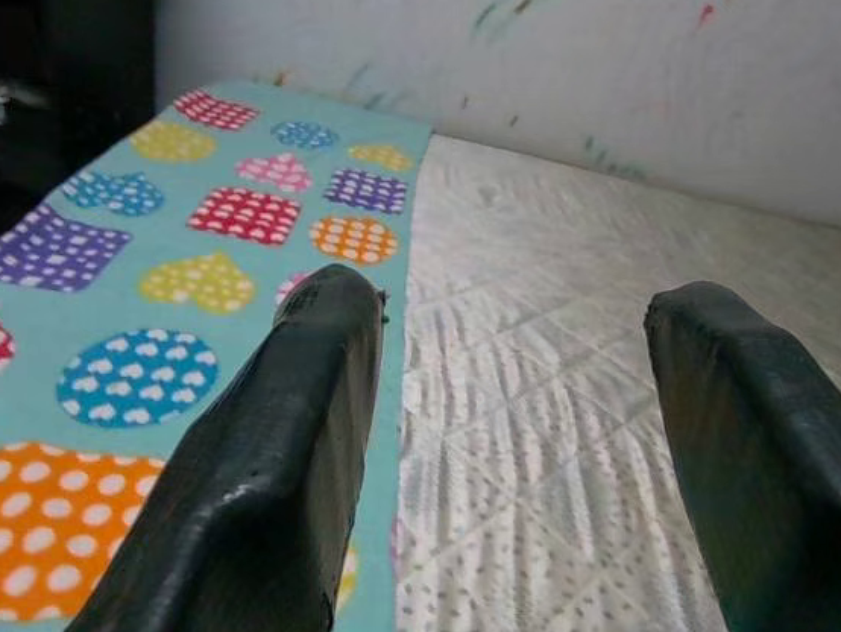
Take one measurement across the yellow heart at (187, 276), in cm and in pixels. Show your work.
True size ~ 12.1 cm
Edge pixels: (152, 269), (253, 290)
Apparent size = sqrt((253 - 152)**2 + (290 - 269)**2) = 103 px
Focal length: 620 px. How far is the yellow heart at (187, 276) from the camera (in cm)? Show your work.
Distance from the camera = focal length * true size / apparent size = 620 * 12.1 / 103 = 72.8 cm
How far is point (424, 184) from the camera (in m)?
1.141
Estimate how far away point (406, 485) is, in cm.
56.2
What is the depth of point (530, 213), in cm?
115.4
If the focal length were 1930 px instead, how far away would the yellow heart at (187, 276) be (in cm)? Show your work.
Distance from the camera = focal length * true size / apparent size = 1930 * 12.1 / 103 = 226.7 cm
